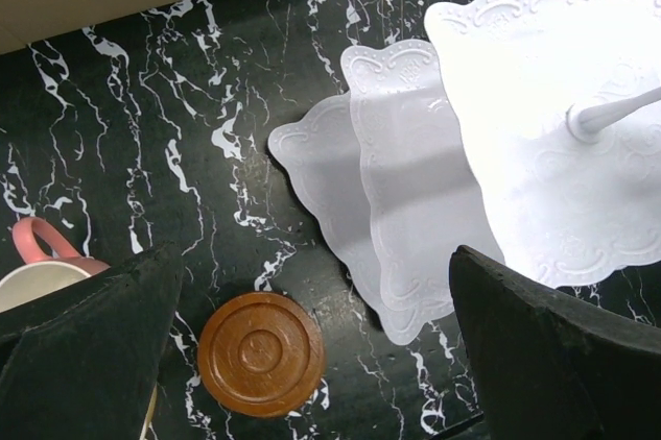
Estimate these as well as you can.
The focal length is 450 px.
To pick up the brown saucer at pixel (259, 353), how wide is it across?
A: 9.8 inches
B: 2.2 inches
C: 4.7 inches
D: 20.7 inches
C
